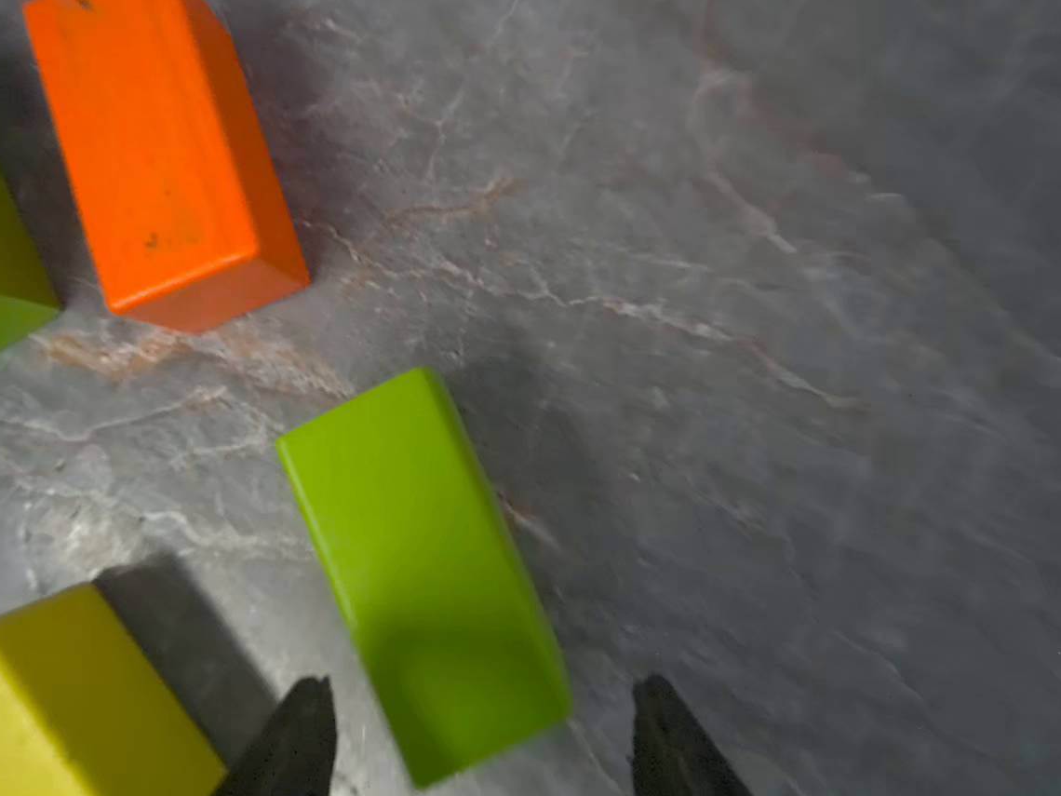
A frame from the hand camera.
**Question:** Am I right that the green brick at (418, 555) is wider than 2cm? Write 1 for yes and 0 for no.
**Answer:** 1

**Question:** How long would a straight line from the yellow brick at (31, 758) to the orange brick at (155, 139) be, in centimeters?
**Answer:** Around 10.4cm.

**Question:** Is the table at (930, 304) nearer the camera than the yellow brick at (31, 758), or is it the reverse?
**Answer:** The yellow brick is in front.

